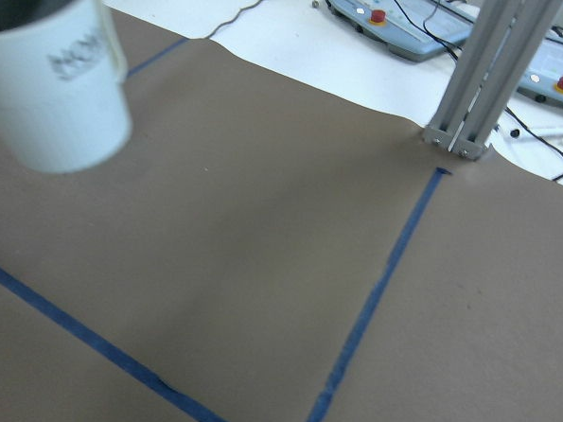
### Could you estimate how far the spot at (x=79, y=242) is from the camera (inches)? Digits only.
14.8

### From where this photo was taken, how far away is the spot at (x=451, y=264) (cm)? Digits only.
38.9

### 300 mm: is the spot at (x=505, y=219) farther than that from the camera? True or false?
True

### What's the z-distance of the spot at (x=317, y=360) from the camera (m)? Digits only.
0.326

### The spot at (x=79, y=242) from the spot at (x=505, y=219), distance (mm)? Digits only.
395

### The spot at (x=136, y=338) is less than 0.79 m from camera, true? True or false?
True

